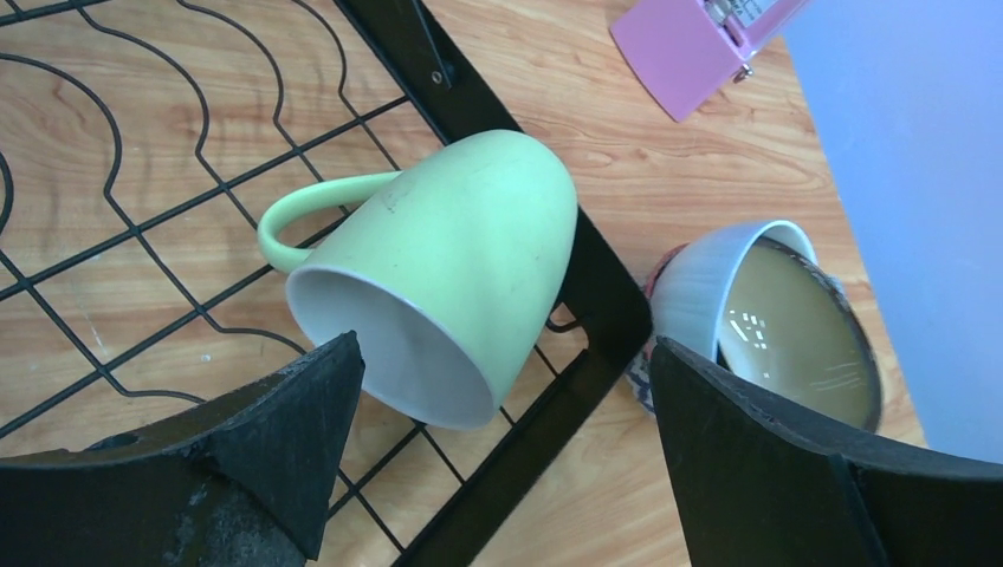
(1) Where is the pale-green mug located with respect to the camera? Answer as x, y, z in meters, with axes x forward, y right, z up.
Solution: (0.146, -0.022, 0.003)
